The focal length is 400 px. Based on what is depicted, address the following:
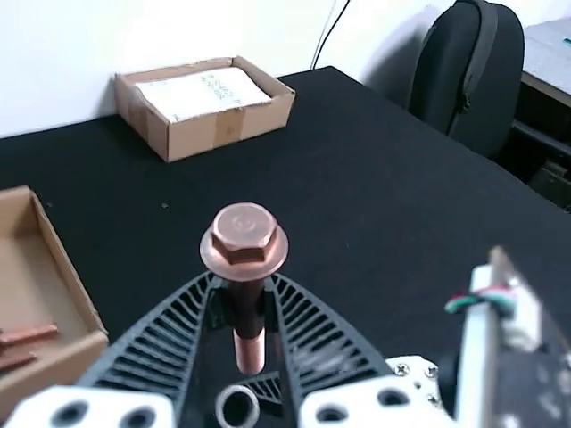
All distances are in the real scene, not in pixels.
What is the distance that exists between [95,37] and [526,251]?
0.64 meters

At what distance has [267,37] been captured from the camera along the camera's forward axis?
73.3cm

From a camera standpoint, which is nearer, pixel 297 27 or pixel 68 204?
pixel 68 204

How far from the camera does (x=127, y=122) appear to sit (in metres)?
0.61

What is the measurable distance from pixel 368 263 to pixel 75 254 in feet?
1.03

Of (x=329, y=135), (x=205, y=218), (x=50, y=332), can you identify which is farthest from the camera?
(x=329, y=135)

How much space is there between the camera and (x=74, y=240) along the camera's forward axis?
420 mm

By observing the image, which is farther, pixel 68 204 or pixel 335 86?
pixel 335 86

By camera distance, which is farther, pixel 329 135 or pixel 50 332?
pixel 329 135

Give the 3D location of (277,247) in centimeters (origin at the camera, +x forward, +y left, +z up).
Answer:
(10.6, 0.2, -0.9)

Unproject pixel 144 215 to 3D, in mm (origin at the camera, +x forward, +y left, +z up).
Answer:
(467, 164, -3)

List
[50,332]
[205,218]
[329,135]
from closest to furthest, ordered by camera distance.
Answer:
[50,332], [205,218], [329,135]

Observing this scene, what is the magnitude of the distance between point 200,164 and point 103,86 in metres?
0.18

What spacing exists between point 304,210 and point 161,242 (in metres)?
0.19

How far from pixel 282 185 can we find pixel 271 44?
330 mm

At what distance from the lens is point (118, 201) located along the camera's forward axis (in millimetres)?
477

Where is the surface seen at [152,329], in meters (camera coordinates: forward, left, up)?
(0.096, 0.032, -0.028)

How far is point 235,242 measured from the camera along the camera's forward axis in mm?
96

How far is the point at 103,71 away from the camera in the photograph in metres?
0.57

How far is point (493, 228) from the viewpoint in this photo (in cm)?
56.1

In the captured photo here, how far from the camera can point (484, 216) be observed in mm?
582

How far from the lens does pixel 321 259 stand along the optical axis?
0.47 metres

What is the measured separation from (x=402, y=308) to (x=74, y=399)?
39.6 cm
